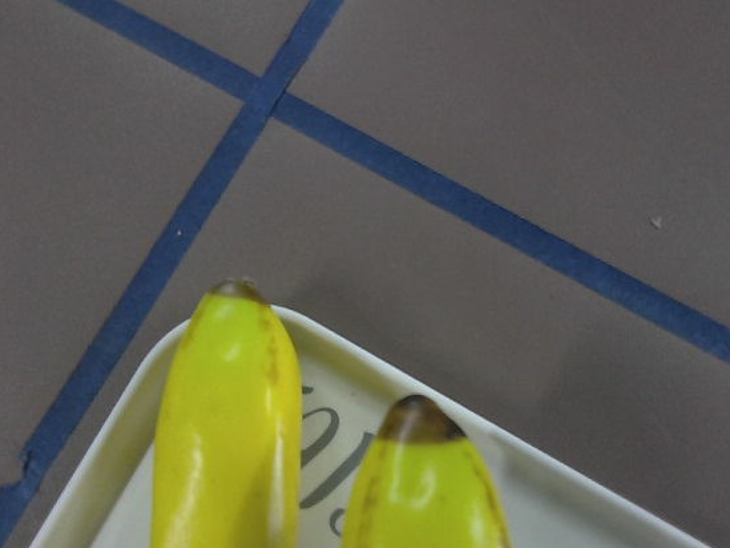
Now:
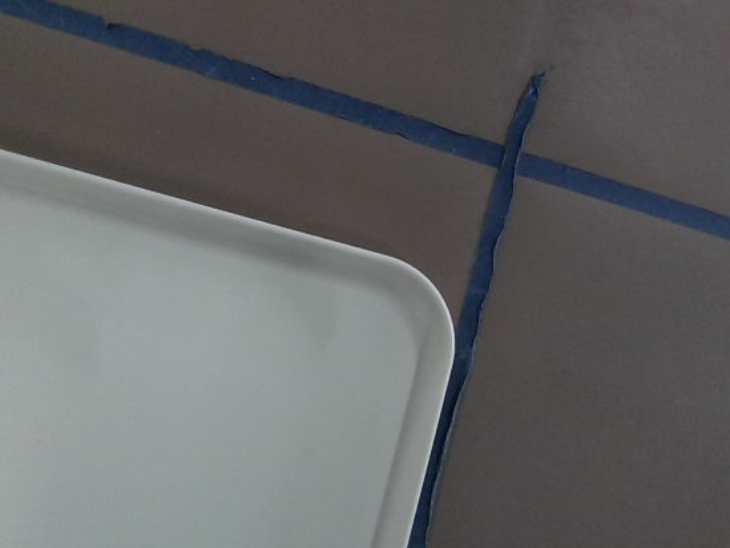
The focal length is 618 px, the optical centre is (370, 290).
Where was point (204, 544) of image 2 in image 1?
out of view
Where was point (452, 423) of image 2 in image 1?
out of view
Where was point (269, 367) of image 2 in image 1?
out of view
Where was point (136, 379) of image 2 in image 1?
out of view
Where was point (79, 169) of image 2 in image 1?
out of view
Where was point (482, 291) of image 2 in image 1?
out of view
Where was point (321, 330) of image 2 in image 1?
out of view
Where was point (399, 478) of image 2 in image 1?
out of view
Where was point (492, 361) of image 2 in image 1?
out of view
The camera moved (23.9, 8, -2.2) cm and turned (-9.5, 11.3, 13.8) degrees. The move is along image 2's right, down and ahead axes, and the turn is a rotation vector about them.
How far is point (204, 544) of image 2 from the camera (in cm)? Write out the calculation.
Same point in image 1: out of view, so can't triangulate
Estimated depth ≈ 23.4 cm
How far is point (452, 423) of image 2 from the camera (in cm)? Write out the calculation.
Same point in image 1: out of view, so can't triangulate
Estimated depth ≈ 25.3 cm
